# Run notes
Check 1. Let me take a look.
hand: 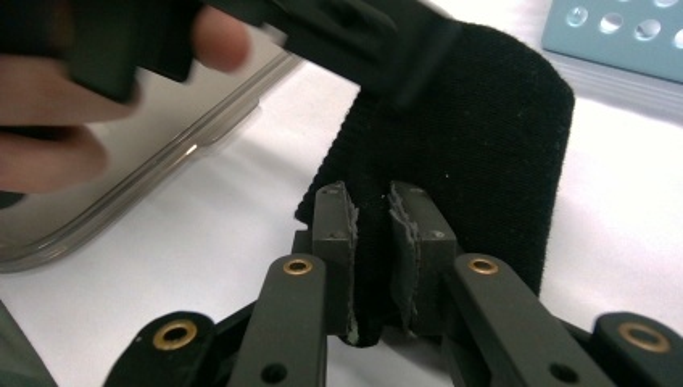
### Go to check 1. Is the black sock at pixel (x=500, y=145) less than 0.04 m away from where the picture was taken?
no

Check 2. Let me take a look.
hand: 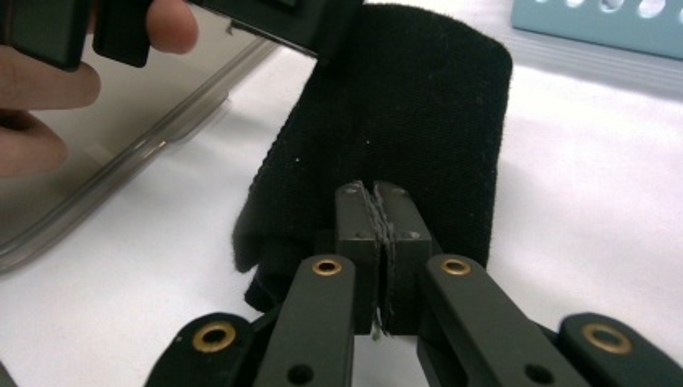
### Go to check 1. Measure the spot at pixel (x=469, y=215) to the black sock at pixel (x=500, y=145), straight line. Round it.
about 0.02 m

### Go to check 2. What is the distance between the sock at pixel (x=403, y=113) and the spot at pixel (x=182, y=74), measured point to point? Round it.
about 0.16 m

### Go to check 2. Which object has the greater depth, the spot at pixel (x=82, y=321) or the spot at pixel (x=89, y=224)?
the spot at pixel (x=89, y=224)

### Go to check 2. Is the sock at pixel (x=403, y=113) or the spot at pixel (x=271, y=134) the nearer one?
the sock at pixel (x=403, y=113)

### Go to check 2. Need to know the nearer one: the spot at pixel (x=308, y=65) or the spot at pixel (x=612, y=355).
the spot at pixel (x=612, y=355)

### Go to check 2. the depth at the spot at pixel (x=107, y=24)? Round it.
about 0.11 m

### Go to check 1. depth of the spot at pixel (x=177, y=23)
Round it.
about 0.10 m

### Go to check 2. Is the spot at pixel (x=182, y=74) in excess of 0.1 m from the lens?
yes

